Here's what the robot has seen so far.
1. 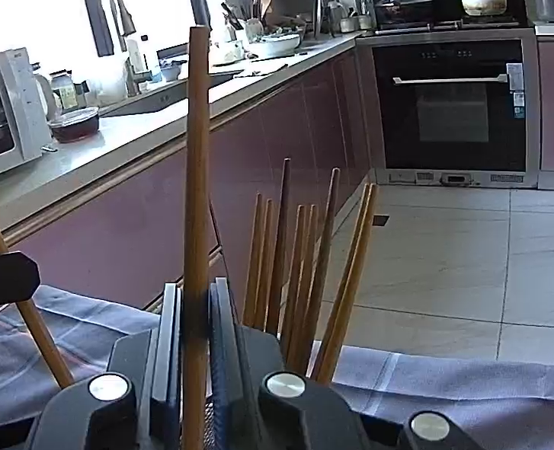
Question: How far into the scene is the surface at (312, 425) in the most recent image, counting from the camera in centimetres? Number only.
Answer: 7.3

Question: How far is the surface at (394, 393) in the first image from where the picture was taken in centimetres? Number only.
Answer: 34.7

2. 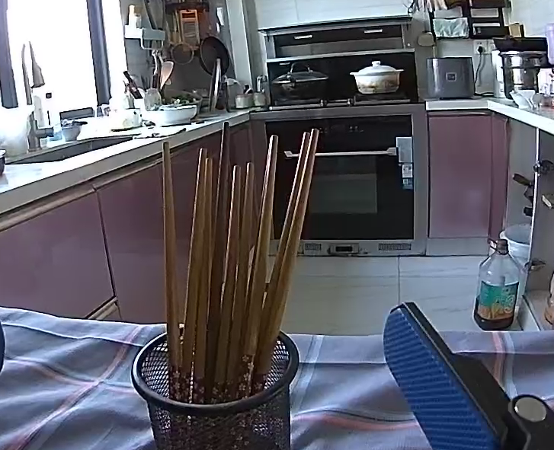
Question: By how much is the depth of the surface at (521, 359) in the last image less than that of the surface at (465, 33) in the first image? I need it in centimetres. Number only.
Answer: 155.8

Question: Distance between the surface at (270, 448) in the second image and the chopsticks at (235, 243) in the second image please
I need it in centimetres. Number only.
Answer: 12.2

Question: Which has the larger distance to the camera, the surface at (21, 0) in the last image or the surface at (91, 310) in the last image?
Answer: surface at (21, 0) in the last image

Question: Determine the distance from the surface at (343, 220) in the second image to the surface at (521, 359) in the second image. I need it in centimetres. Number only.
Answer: 210.0

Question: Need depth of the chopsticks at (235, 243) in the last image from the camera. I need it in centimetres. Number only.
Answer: 28.1

